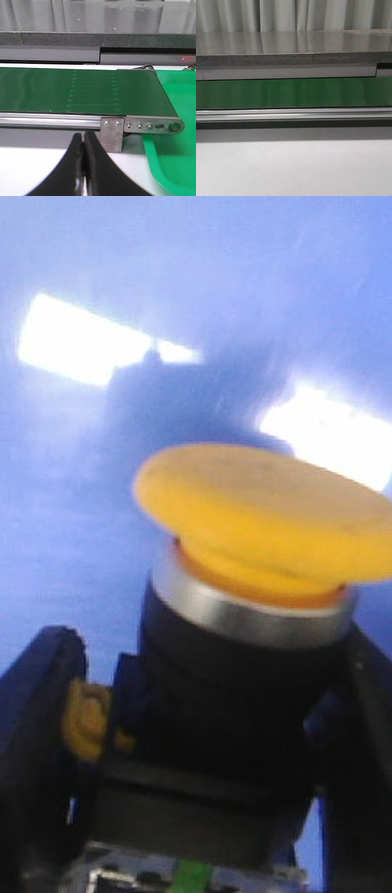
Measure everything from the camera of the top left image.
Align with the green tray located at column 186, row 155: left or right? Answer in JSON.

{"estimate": "right"}

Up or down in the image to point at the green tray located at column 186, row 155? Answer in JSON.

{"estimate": "down"}

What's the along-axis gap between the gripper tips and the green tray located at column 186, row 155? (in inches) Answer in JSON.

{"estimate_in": 6.3}

